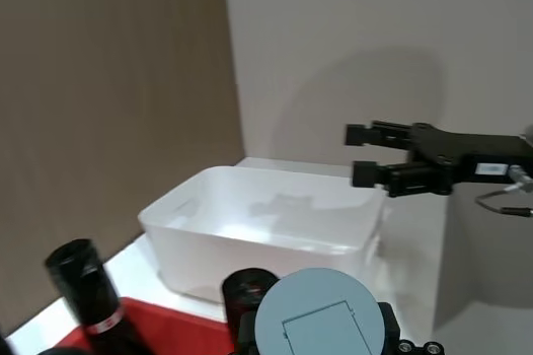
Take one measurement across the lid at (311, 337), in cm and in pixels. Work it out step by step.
Real size ≈ 5.1 cm
Edge pixels: (254, 337), (384, 337)
Apparent size = 384 - 254 = 130 px
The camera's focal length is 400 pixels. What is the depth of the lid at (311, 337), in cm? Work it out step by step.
Depth = focal length · real size / apparent size = 400 · 5.1 / 130 = 15.7 cm
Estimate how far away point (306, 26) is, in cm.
83.1
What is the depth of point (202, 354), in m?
0.41
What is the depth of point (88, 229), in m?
0.59
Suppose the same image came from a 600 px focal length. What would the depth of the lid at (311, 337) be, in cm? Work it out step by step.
Depth = focal length · real size / apparent size = 600 · 5.1 / 130 = 23.5 cm
